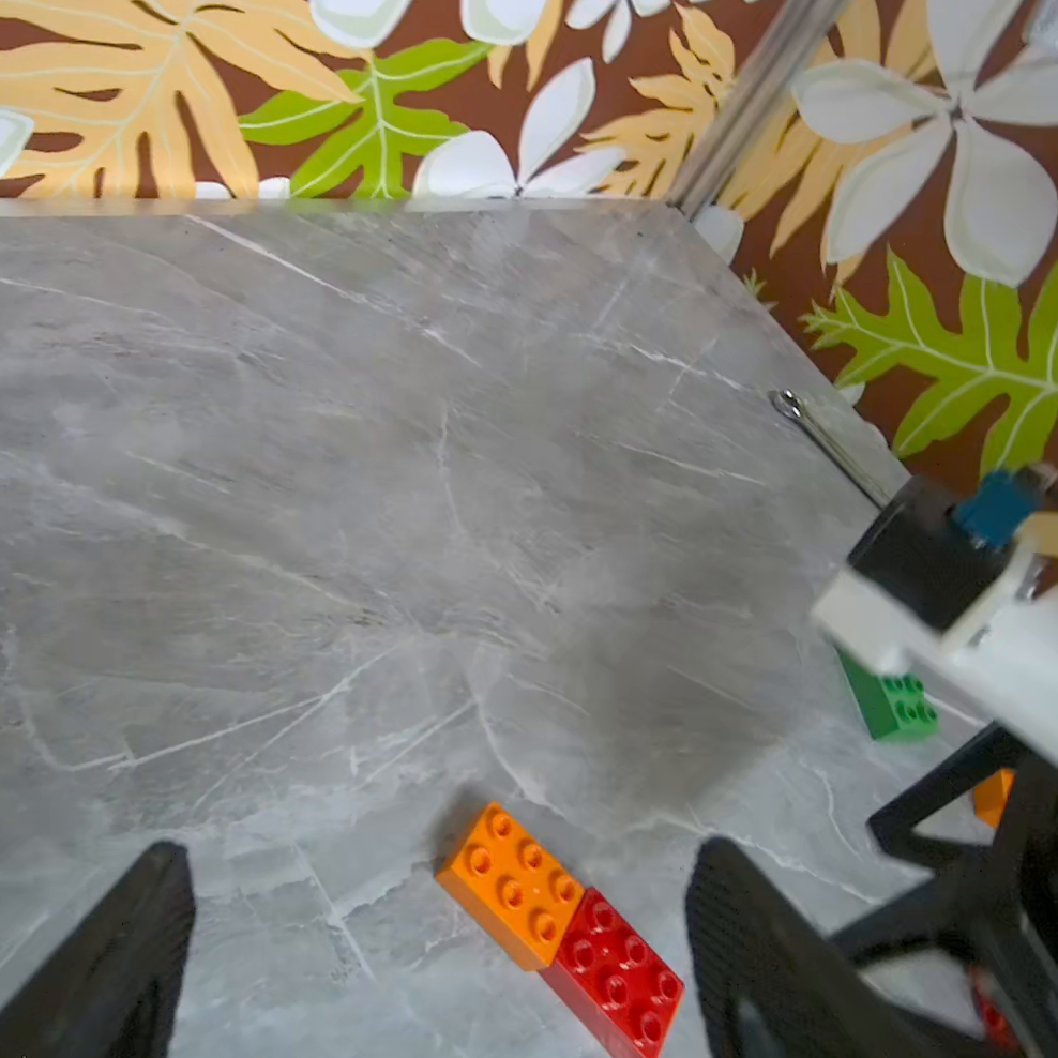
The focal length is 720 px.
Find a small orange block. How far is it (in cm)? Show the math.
Position in the image: (504, 878)
Edges: (481, 923), (548, 856)
Size in pixels = sqrt((548 - 481)**2 + (923 - 856)**2) = 95 px
True size ~ 3.4 cm
Distance from the camera = focal length * true size / size in pixels = 720 * 3.4 / 95 = 25.8 cm
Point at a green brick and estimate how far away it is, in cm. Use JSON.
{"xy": [897, 713], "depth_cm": 40.5}
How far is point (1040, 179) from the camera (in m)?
0.542
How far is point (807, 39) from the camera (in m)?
0.648
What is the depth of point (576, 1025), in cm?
27.6
